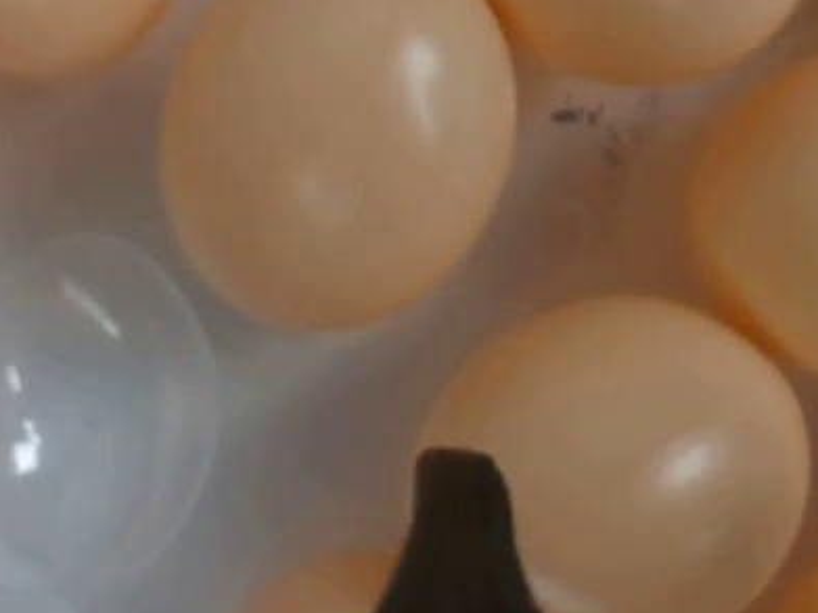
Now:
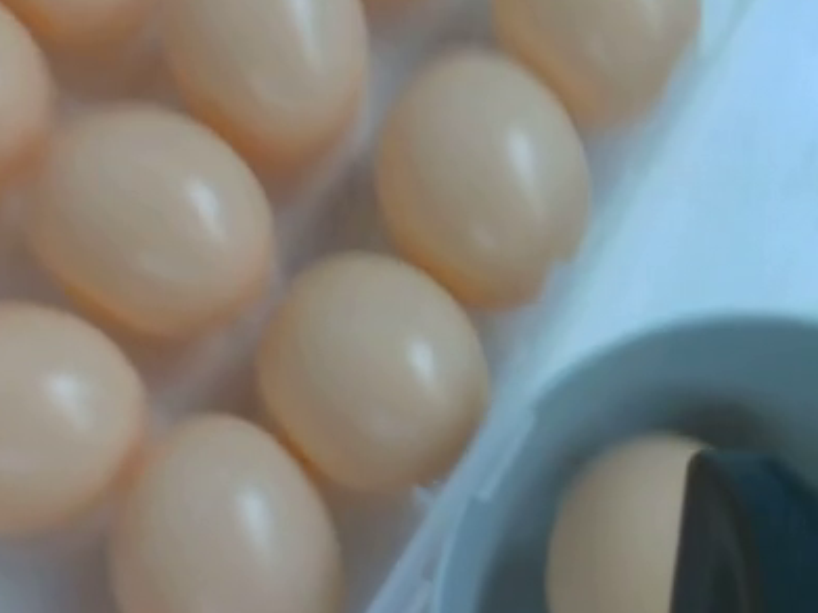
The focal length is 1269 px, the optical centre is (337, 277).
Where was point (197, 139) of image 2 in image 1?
out of view
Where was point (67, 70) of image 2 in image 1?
out of view
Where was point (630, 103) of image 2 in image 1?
out of view
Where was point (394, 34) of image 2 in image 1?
out of view
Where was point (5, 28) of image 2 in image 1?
out of view
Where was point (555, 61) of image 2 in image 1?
out of view
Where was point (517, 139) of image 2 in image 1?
out of view
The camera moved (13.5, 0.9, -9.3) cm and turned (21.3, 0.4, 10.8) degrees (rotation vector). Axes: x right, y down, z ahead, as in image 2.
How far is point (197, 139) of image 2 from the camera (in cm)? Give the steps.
Same point in image 1: out of view, so can't triangulate
Depth by eye ≈ 26.1 cm
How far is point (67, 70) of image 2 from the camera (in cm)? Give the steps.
Same point in image 1: out of view, so can't triangulate
Depth by eye ≈ 29.5 cm
